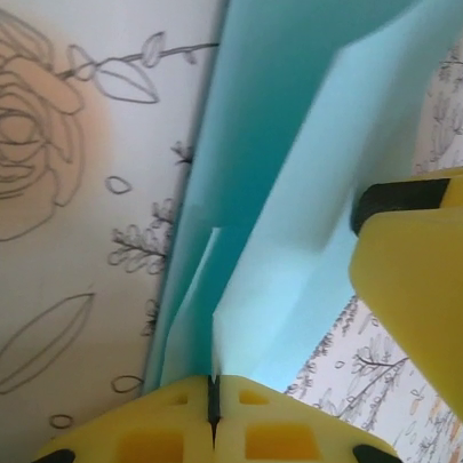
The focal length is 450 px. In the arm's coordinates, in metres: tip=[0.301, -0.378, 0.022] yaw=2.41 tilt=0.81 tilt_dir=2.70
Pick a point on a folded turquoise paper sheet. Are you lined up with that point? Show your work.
Folded turquoise paper sheet: pixel (316, 130)
Where the gripper would land, going straight down: (197, 387)
Gap right in the picture ≈ 0.035 m
Gap up in the picture ≈ 0.053 m
Picture right, in the arm's axes = (cos(yaw), sin(yaw)) = (cos(2.41), sin(2.41)) = (-0.744, 0.668)
Picture up, in the arm's axes = (-sin(yaw), cos(yaw)) = (-0.668, -0.744)
Move = gap right × picture right + gap up × picture up = 0.035 × (-0.744, 0.668) + 0.053 × (-0.668, -0.744) = (-0.061, -0.016) m
Target = tip + move = (0.301, -0.378) + (-0.061, -0.016) = (0.240, -0.394) m
Length of the move = √((-0.061)² + (-0.016)²) = 0.063 m
Lined up (within 0.02 m)? 0.063 ≥ 0.02, so no
